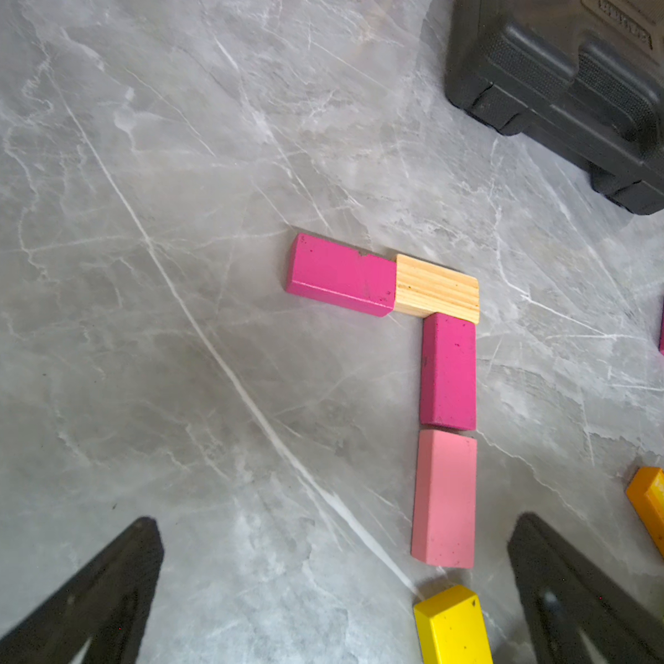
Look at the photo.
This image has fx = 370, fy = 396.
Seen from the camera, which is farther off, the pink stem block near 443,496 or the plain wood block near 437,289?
the plain wood block
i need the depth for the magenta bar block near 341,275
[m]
0.202 m
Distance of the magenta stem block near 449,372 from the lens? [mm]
213 mm
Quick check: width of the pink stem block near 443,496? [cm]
3.3 cm
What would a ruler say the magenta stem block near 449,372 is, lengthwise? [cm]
6.1 cm
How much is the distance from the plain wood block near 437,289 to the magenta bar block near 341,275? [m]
0.063 m
